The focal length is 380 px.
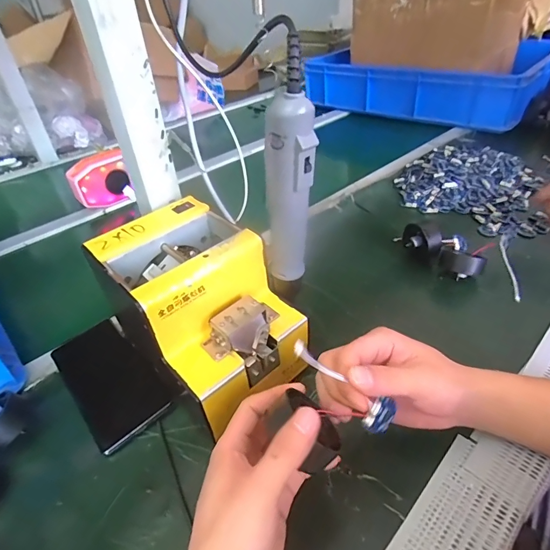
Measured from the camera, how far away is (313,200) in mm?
1281

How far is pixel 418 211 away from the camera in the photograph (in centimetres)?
63.4

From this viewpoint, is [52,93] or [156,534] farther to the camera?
[52,93]

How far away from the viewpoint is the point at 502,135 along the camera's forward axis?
857mm

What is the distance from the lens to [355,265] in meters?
0.541

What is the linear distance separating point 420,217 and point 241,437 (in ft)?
1.606

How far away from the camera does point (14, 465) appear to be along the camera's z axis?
345mm

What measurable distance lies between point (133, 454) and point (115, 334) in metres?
0.144

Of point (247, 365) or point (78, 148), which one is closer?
point (247, 365)

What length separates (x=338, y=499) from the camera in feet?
0.985

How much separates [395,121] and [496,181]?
438 millimetres

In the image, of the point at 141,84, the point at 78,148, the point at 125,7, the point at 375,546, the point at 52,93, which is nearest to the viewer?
the point at 375,546

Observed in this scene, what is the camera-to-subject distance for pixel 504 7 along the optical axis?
0.846 meters

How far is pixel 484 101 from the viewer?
0.866 metres

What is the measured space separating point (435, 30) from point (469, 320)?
791 mm

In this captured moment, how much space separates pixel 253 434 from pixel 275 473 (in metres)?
0.052

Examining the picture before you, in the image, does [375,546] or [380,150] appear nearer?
[375,546]

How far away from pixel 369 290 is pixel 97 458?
36.0 centimetres

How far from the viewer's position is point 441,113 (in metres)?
0.930

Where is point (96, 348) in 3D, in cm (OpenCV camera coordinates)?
(-20.3, 8.4, 42.7)

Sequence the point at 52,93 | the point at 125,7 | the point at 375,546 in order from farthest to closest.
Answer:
the point at 52,93 > the point at 125,7 > the point at 375,546

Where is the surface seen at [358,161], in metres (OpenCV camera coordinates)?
(0.253, -0.342, 1.131)

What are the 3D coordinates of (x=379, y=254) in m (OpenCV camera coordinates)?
(0.155, -0.031, 0.556)
